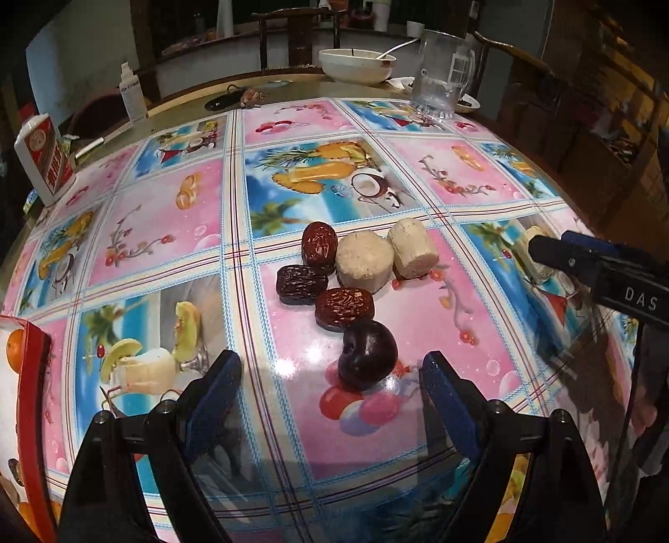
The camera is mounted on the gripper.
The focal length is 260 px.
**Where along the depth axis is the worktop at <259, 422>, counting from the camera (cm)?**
10.5 cm

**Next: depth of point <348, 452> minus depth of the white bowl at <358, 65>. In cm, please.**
-29.0 cm

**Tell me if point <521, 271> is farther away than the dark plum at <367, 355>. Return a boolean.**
True

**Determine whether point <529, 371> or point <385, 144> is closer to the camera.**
Point <529, 371>

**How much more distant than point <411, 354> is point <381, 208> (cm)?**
5.9 cm

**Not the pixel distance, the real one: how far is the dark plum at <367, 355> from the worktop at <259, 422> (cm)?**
6.0 cm

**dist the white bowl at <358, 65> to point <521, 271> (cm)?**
50.4 cm

